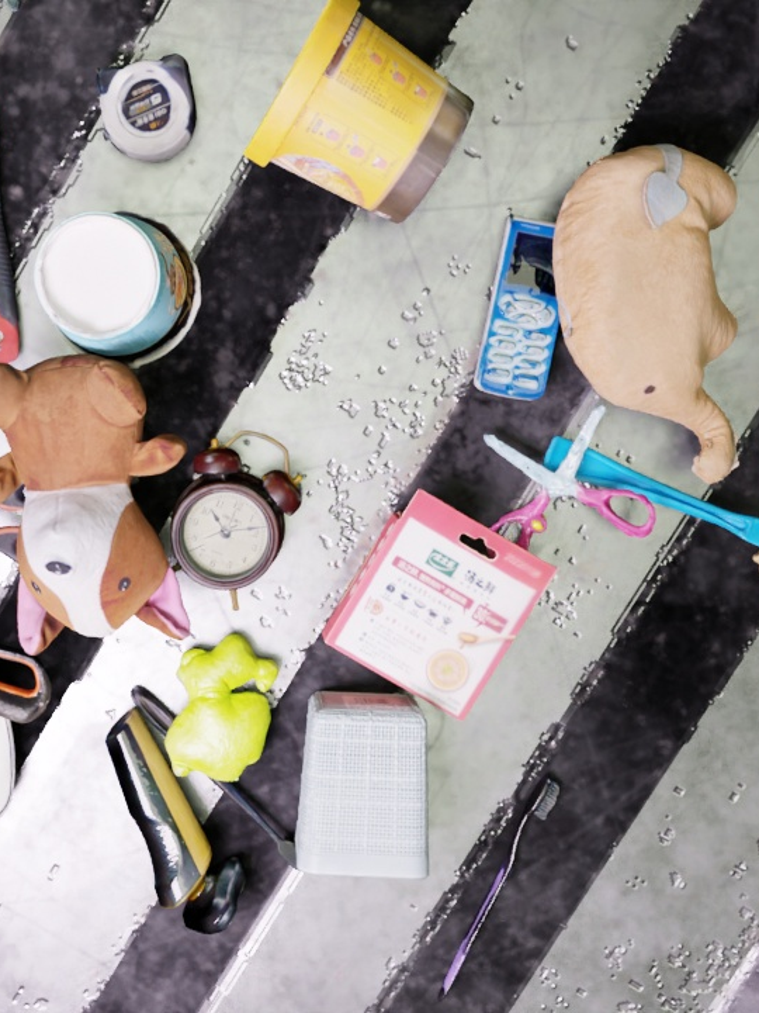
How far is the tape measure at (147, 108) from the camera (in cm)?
88.4
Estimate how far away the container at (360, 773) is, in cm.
90.0
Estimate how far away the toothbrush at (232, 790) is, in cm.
94.1
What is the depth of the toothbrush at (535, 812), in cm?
94.3
